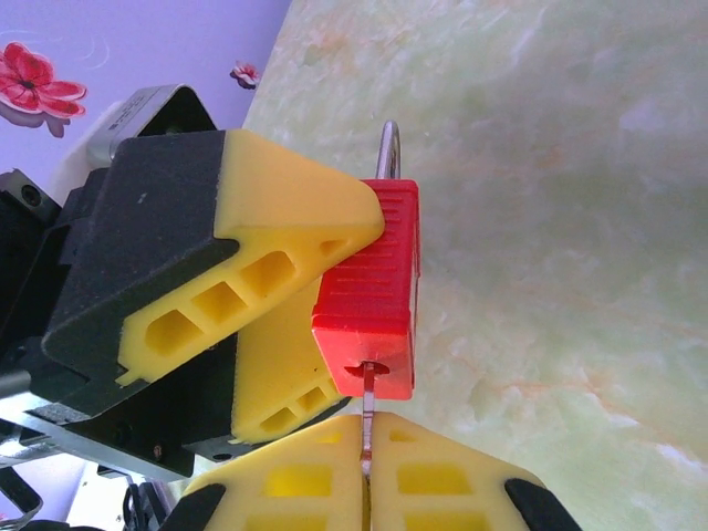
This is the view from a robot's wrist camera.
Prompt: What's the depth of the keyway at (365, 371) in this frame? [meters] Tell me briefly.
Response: The z-distance from the camera to the keyway at (365, 371) is 0.097 metres.

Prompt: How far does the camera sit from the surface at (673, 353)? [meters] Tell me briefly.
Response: Relative to the camera, the surface at (673, 353) sits at a depth of 0.168 metres.

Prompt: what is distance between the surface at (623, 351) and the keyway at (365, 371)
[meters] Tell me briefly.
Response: Taking depth into account, the surface at (623, 351) and the keyway at (365, 371) are 0.139 metres apart.

